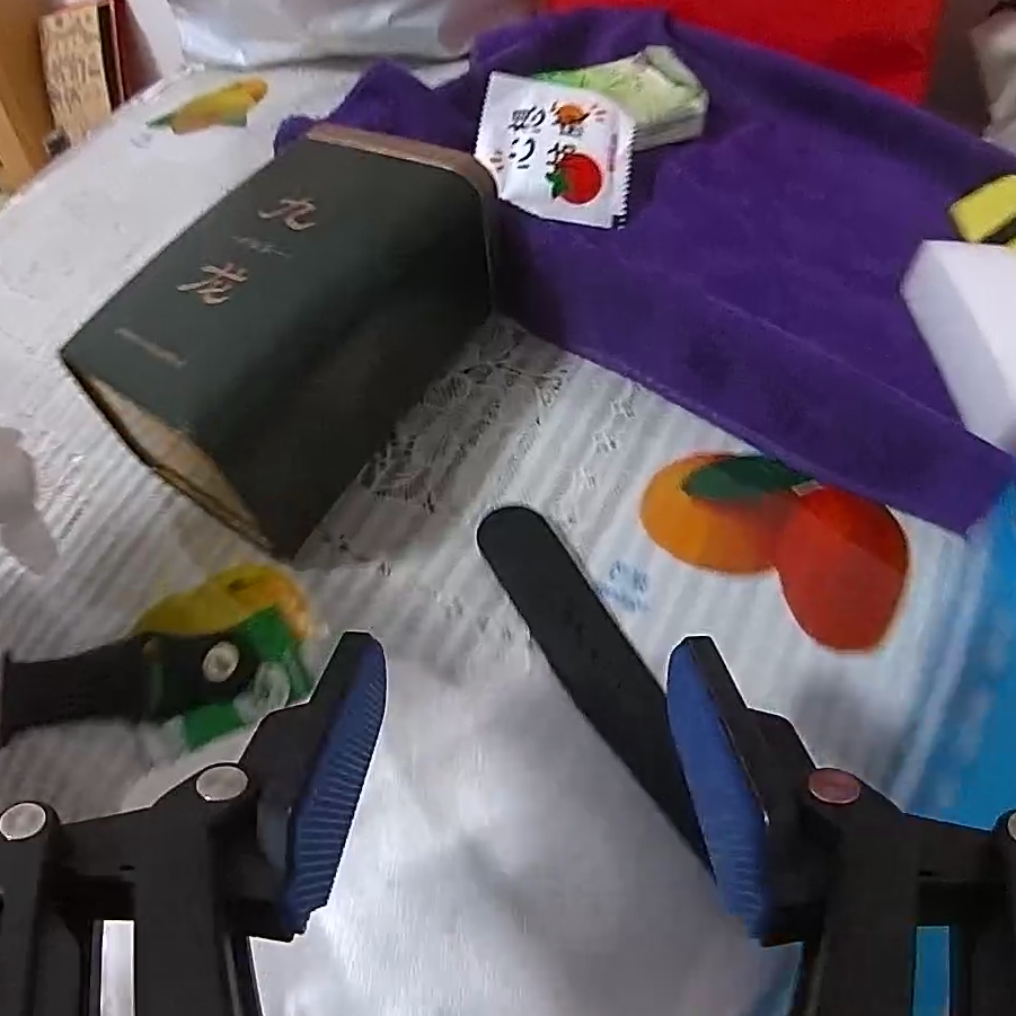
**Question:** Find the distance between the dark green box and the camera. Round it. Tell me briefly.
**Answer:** I'd estimate 0.15 m.

